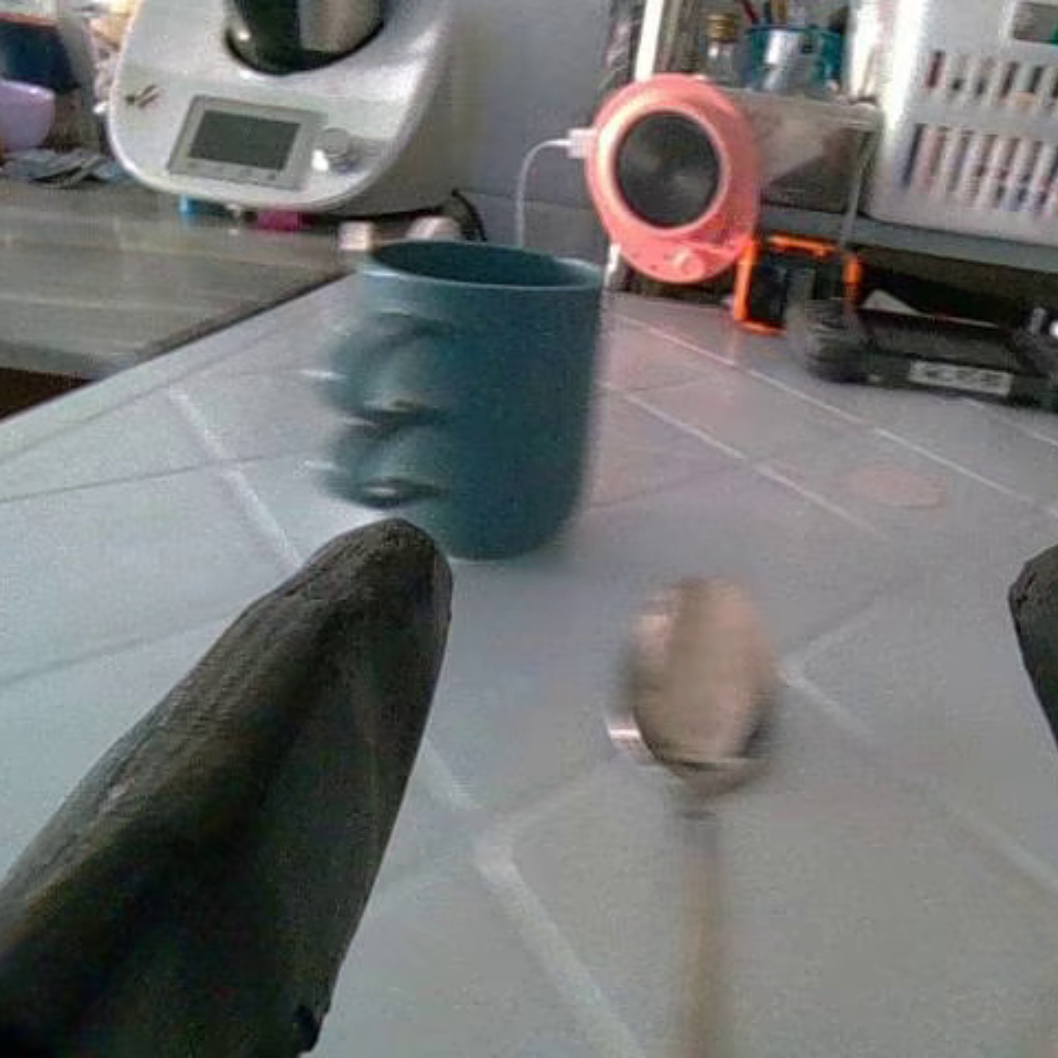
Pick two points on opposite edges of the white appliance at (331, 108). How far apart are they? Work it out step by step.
Physical size ≈ 30.0 cm
Opposite edges: (111, 108), (452, 108)
Apparent size = 452 − 111 = 341 px
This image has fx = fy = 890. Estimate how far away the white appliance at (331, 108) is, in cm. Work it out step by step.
Depth = focal length × physical size ÷ apparent size = 890 × 30.0 ÷ 341 = 78.3 cm
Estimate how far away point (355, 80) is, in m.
0.804
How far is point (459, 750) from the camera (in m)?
0.206
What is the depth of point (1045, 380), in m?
0.555
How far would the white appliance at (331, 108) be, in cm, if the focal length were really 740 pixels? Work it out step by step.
Depth = focal length × physical size ÷ apparent size = 740 × 30.0 ÷ 341 = 65.1 cm
